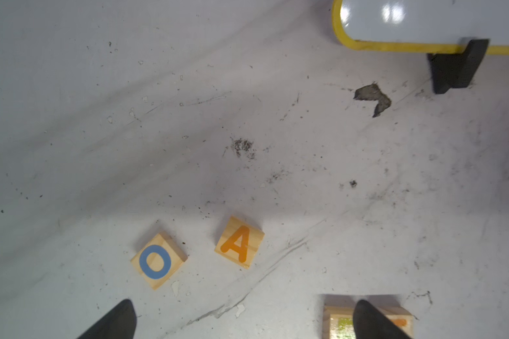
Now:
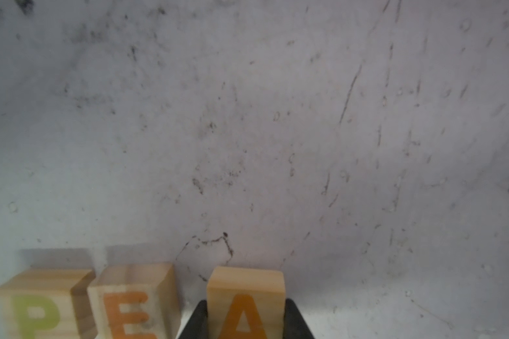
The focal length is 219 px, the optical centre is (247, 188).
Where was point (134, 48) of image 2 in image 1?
[394, 203]
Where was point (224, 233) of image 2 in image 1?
[428, 291]
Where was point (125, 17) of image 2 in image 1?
[392, 191]
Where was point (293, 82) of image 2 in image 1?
[460, 221]
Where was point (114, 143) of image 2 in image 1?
[379, 242]
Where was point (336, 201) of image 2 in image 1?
[483, 277]
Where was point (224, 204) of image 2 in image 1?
[429, 275]
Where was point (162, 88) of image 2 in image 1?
[404, 220]
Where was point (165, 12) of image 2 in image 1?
[408, 191]
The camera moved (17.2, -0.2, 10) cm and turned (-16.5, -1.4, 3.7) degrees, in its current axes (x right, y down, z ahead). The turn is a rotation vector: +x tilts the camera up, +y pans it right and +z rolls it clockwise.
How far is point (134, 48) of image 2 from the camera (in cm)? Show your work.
Same point in image 1: (394, 203)
Lens distortion: small, but non-square pixels can throw off triangulation
Depth ≈ 8.0 cm
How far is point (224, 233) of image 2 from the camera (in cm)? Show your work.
Same point in image 1: (428, 291)
Lens distortion: small, but non-square pixels can throw off triangulation
Depth ≈ 9.6 cm
